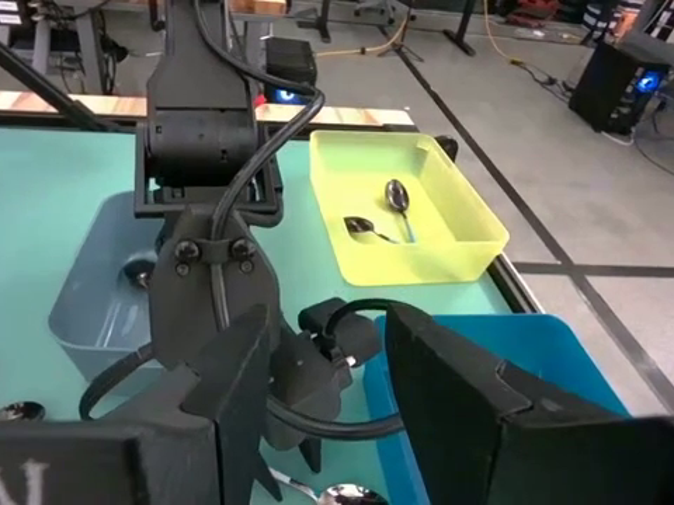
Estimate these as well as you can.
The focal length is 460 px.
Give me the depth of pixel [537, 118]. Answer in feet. 10.7 ft
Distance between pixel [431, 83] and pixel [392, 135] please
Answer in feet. 10.4 ft
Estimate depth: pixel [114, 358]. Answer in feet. 1.1 ft
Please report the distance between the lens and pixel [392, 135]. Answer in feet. 2.2 ft
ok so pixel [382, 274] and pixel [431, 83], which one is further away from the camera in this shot Pixel [431, 83]
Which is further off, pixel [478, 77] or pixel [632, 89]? Pixel [478, 77]
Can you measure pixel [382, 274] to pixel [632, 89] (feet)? 10.7 ft
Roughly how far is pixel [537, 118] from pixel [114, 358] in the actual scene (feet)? 11.4 ft
